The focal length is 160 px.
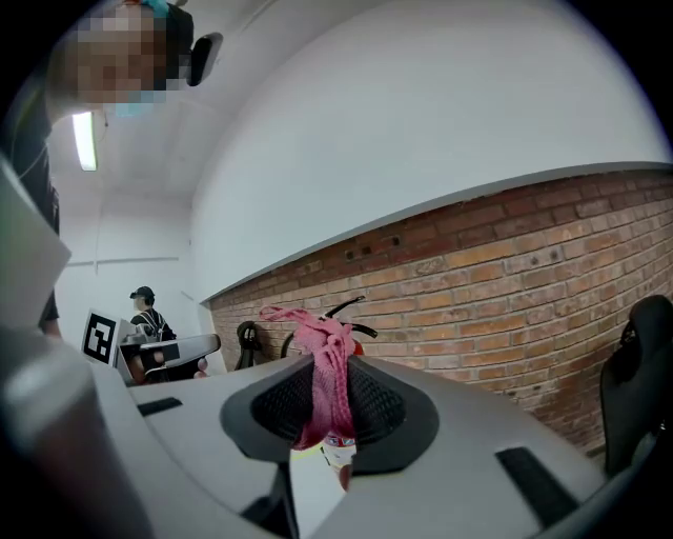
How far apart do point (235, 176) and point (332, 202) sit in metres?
0.972

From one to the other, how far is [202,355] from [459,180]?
0.621 metres

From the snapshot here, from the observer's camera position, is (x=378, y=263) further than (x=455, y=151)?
Yes

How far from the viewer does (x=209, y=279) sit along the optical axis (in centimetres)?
136.0

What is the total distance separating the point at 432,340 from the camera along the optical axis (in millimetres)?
491

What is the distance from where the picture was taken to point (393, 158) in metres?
0.381

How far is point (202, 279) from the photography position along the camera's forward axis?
5.117ft

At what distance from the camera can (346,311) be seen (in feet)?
2.261

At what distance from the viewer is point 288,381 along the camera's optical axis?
0.075 meters

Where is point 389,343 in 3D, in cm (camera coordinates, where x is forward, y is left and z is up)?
(58.5, -22.8, -26.1)

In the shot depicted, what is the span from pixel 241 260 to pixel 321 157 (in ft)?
2.433

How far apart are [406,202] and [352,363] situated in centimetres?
43.4

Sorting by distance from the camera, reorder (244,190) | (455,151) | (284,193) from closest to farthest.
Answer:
1. (455,151)
2. (284,193)
3. (244,190)

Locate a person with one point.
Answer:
[144, 308]

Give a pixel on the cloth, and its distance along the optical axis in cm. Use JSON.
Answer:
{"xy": [326, 368], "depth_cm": 9.7}

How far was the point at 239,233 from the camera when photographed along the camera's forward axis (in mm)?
907

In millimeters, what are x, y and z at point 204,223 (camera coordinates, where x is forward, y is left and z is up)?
(1415, 1384, 589)

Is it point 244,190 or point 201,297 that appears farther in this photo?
point 201,297

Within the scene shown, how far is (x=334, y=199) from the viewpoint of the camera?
50.5cm
